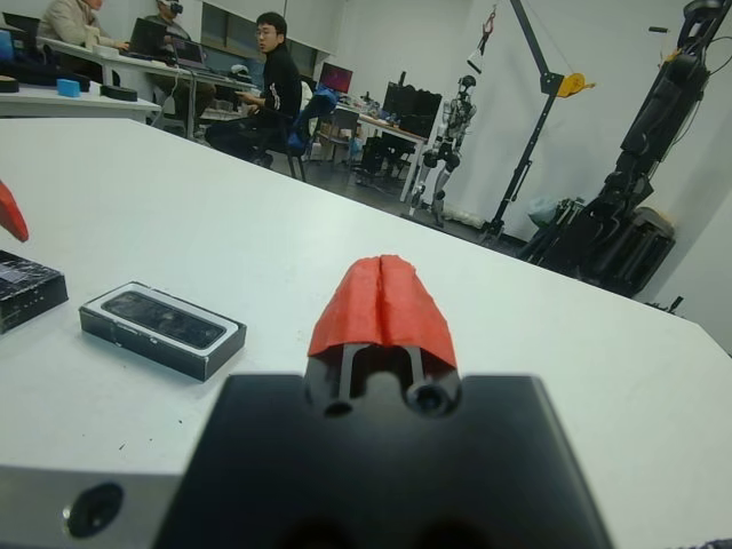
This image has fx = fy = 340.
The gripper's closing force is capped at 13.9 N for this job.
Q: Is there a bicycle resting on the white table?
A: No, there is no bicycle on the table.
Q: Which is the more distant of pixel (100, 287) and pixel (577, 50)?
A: pixel (577, 50)
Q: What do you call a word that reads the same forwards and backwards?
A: A palindrome
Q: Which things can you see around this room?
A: I can see a white table, small boxes, a gripper, people at desks, laptops, chairs, a humanoid robot and a lifting crane.
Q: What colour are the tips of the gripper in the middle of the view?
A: Red
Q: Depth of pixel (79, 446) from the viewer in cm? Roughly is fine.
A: 19 centimetres
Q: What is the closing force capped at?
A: 13.9 N
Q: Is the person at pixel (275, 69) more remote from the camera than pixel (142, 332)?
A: yes
